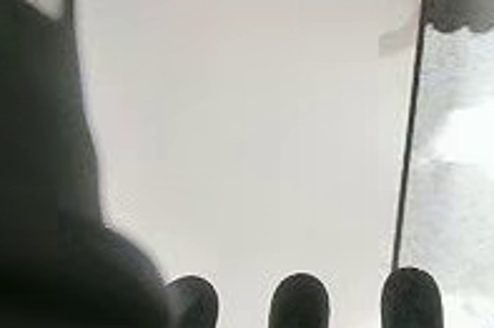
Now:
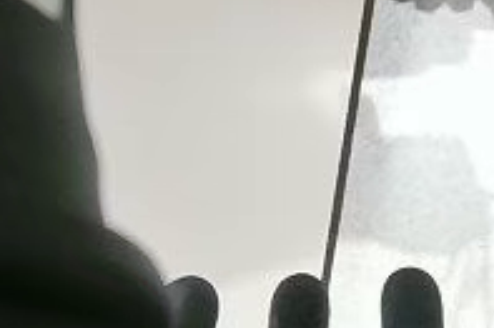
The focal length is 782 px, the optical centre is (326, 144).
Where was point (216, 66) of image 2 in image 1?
[278, 91]
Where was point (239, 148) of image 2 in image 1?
[302, 175]
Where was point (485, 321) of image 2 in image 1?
out of view
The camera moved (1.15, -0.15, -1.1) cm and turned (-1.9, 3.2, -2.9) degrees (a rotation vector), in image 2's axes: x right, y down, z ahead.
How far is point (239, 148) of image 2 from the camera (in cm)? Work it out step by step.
Same point in image 1: (302, 175)
Lens distortion: small
Corrected for the turn = (302, 175) rotated by (1.9, -3.2, 2.9) degrees = (257, 147)
Shift in x = 257 - 239 = 18 px
Pixels from centre = 257 - 326 = -69 px
Depth = (focal length · move right - pixels from centre · move ahead) / shift = (782 · 1.15 - (-69) · (-1.1)) / 18 = (899.3 - 75.9) / 18 = 823.4 / 18 = 45.7 cm
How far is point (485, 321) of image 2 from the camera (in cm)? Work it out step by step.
Same point in image 1: out of view, so can't triangulate
Depth ≈ 65.8 cm
